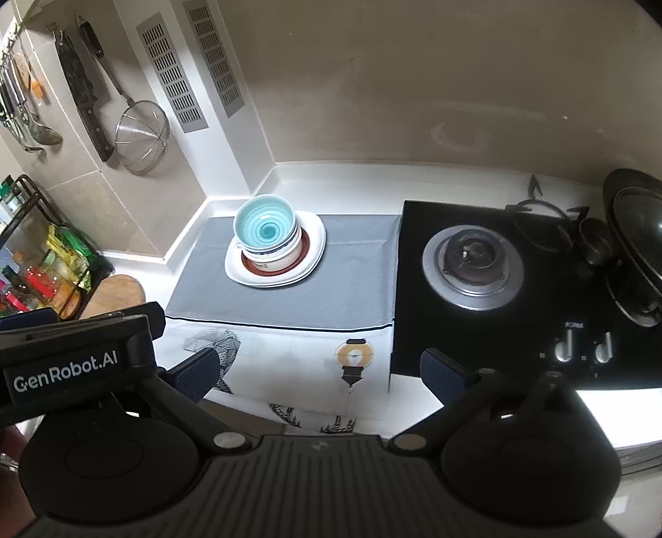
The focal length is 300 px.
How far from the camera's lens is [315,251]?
610mm

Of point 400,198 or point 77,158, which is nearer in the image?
point 77,158

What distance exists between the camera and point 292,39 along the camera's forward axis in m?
0.504

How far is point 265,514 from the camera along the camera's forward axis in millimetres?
37

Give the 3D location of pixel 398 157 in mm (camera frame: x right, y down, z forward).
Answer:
(187, -289, 688)

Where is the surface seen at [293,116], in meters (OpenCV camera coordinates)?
(-0.069, -0.389, 0.670)

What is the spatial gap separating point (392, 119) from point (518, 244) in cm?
38.5

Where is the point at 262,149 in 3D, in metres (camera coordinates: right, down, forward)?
(-0.155, -0.332, 0.739)

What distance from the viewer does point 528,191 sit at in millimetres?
594

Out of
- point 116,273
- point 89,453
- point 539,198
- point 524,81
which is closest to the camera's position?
point 89,453

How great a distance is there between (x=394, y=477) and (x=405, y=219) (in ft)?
2.105

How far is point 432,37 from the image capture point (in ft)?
1.397

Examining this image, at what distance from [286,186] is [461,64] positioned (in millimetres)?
553

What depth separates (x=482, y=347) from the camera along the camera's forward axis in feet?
1.433

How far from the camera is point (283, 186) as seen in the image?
82.1 cm

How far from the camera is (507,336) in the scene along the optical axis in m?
0.434

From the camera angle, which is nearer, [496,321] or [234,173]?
[496,321]

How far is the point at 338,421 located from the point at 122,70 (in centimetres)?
77.9

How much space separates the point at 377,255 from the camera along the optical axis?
1.936ft

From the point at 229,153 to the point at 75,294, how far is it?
591 mm

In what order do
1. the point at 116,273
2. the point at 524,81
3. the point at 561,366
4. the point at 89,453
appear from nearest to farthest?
the point at 89,453
the point at 561,366
the point at 524,81
the point at 116,273

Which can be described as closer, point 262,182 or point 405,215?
point 405,215

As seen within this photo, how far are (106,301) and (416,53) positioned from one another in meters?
0.954
